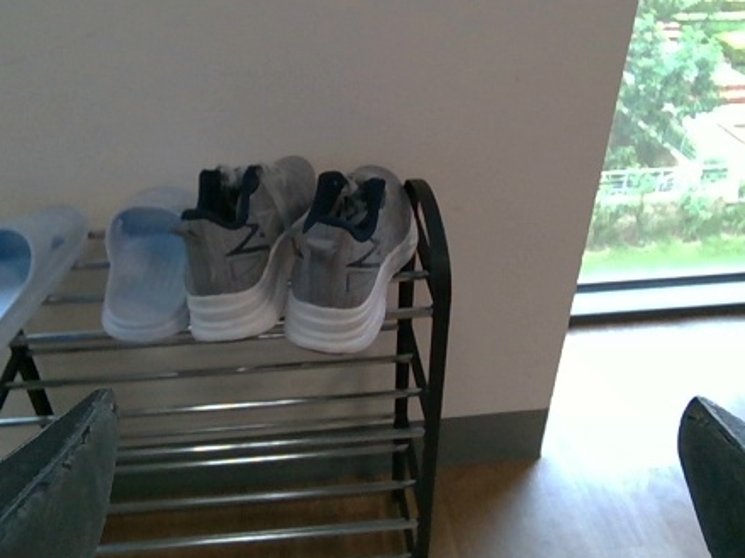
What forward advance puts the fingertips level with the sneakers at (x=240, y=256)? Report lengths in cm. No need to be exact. 37 cm.
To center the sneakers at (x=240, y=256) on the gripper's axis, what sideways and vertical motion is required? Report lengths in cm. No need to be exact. 9 cm left, 18 cm down.
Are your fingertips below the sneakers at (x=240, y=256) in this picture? Yes.
